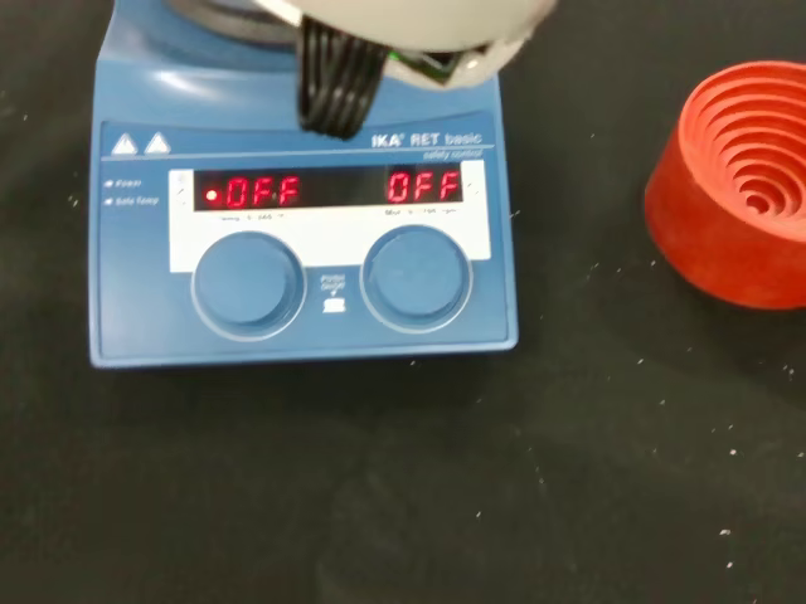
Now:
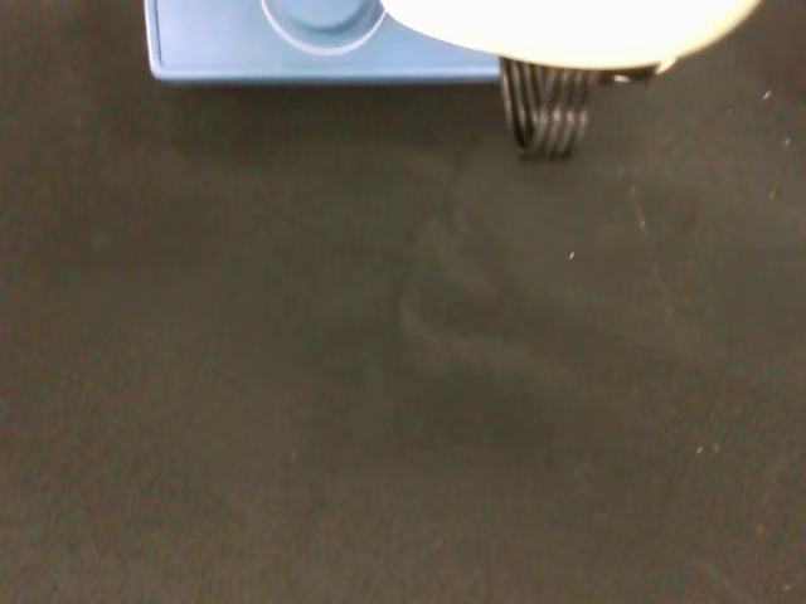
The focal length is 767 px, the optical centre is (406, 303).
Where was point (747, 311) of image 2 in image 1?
[643, 563]
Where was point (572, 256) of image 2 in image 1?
[479, 515]
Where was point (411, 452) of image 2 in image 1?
out of view
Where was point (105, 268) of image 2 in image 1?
[33, 544]
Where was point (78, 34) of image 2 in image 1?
[31, 325]
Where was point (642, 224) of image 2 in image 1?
[541, 481]
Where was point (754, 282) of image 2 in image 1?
[647, 534]
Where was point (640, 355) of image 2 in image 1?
out of view
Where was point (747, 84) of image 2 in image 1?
[622, 353]
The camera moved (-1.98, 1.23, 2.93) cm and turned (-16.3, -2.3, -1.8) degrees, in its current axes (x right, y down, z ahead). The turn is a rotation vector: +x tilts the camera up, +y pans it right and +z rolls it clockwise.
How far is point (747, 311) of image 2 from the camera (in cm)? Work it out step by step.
Same point in image 1: (643, 563)
Lens distortion: small
With the camera's turn undone = (643, 563) rotated by (16.3, 2.3, 1.8) degrees = (659, 345)
Shift in x = 659 - 747 = -88 px
Pixels from centre = 659 - 406 = 253 px
Depth = (focal length · move right - pixels from centre · move ahead) / shift = (767 · (-1.98) - 253 · 2.93) / (-88) = (-1518.66 - 741.29) / (-88) = -2259.95 / (-88) = 25.7 cm
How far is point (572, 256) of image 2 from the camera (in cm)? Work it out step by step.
Same point in image 1: (479, 515)
Lens distortion: small
With the camera's turn undone = (479, 515) rotated by (16.3, 2.3, 1.8) degrees = (504, 295)
Shift in x = 504 - 572 = -68 px
Pixels from centre = 504 - 406 = 98 px
Depth = (focal length · move right - pixels from centre · move ahead) / shift = (767 · (-1.98) - 98 · 2.93) / (-68) = (-1518.66 - 287.14) / (-68) = -1805.8 / (-68) = 26.6 cm
